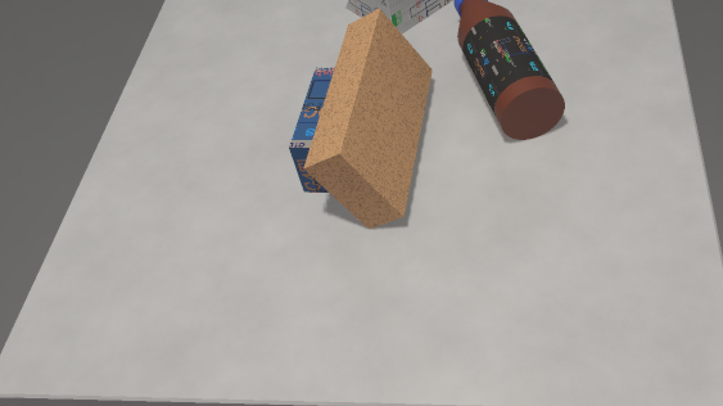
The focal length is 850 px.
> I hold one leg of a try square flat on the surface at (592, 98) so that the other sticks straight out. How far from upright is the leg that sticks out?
0°
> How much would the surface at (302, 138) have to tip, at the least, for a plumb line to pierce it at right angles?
0°
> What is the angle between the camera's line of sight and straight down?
42°
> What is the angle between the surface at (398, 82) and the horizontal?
62°
